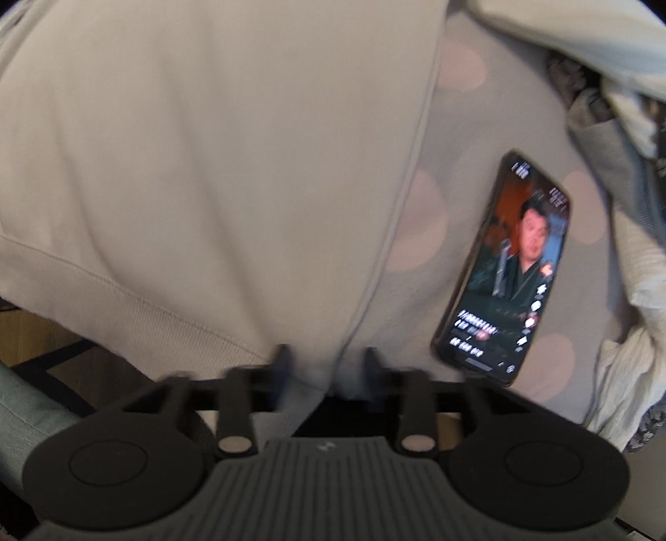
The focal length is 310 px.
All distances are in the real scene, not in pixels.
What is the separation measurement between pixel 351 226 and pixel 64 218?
0.606ft

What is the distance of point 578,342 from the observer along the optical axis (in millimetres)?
202

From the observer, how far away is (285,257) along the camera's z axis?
15.9 cm

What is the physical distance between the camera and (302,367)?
152 mm

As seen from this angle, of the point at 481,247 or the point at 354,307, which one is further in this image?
the point at 481,247

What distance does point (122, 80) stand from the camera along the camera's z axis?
152mm

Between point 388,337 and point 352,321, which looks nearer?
point 352,321

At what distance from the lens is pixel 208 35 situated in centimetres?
15.6

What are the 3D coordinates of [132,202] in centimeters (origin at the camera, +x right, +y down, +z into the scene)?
(-11.4, -4.6, 15.4)

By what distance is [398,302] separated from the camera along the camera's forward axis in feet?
0.616

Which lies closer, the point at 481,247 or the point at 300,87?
the point at 300,87

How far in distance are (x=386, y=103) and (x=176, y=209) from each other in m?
0.136

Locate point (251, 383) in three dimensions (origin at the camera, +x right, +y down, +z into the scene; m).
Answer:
(-0.024, 0.033, 0.094)

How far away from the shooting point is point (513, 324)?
18.7cm

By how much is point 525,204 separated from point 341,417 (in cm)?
19.0

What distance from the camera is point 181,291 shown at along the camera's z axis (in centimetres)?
15.4

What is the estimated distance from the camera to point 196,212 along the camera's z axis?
15.7cm

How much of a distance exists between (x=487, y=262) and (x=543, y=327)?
0.080 meters

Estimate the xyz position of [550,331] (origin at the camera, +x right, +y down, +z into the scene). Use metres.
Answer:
(0.176, 0.040, 0.199)

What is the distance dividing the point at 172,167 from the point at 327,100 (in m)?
0.099

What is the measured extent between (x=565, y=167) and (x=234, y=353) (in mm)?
299
